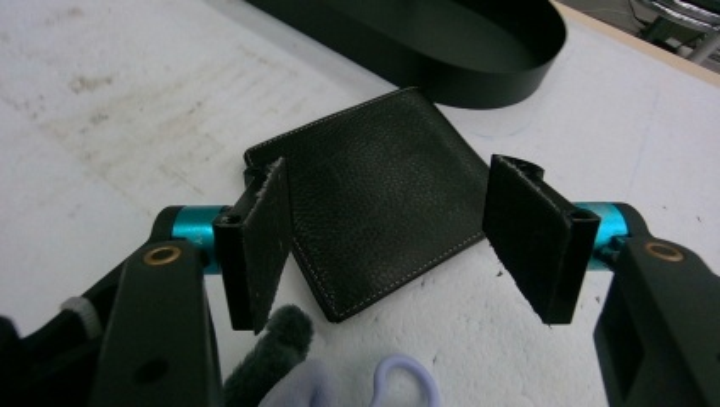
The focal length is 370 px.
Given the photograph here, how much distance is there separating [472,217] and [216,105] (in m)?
0.15

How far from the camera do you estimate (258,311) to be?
0.08m

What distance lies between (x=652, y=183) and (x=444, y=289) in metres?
0.16

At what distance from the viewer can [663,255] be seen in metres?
0.07

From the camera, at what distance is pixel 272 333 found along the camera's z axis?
147mm

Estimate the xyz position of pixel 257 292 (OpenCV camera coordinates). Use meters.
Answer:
(-0.022, 0.020, 0.081)

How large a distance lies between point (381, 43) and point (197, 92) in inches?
4.56

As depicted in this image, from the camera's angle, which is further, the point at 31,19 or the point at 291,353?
the point at 31,19

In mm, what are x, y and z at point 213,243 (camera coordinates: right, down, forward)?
(-32, 9, 81)

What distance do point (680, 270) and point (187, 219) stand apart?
99mm

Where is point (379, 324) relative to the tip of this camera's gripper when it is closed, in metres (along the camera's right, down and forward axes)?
(0.000, 0.045, 0.043)

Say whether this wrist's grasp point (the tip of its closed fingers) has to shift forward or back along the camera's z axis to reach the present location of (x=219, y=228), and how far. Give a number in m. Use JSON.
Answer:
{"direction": "back", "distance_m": 0.039}

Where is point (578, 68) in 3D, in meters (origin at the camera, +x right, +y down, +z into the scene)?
(0.175, -0.107, 0.293)

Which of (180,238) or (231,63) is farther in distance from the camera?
(231,63)

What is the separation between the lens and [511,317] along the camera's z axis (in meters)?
0.17

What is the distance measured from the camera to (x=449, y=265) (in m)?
0.17

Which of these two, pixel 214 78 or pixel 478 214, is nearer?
pixel 478 214

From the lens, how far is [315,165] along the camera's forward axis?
7.13 inches

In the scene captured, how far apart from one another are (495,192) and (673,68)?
32.9cm

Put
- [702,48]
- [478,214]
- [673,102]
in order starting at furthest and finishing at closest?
1. [702,48]
2. [673,102]
3. [478,214]

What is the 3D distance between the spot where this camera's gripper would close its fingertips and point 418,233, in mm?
58

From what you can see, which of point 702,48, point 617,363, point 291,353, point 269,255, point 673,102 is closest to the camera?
point 617,363

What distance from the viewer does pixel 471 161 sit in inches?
7.62

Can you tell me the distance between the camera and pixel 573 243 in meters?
0.08

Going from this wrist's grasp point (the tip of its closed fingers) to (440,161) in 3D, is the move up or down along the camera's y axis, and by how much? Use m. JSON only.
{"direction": "up", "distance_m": 0.028}

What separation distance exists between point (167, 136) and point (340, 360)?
0.477 feet

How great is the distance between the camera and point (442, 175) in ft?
0.61
